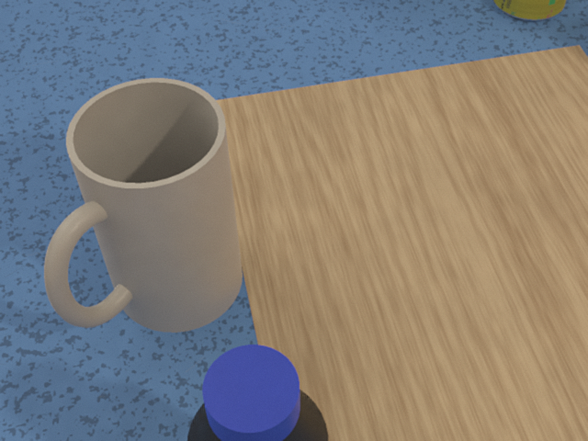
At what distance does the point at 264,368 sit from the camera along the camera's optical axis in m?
0.24

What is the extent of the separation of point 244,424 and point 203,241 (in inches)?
5.47

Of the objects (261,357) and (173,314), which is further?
(173,314)

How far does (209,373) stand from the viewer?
0.24 m

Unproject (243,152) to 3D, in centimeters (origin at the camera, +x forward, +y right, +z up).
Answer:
(48.6, -3.2, 4.3)

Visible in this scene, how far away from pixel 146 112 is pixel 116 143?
0.86 inches

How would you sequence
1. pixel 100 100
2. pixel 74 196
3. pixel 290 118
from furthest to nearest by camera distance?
pixel 290 118 > pixel 74 196 > pixel 100 100

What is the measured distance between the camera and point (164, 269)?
361 millimetres

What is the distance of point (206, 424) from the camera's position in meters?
0.25

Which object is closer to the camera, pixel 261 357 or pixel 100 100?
pixel 261 357

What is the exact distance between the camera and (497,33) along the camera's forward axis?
0.56 metres

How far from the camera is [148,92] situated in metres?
0.36

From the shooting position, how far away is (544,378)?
382mm

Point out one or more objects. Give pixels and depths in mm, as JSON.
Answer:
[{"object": "mug", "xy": [152, 223], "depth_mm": 335}]

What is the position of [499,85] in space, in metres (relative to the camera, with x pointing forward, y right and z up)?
(0.522, 0.138, 0.091)

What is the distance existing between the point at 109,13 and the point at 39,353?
0.29m

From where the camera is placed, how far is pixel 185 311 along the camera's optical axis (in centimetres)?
39.0

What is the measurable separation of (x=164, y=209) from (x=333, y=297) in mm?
123
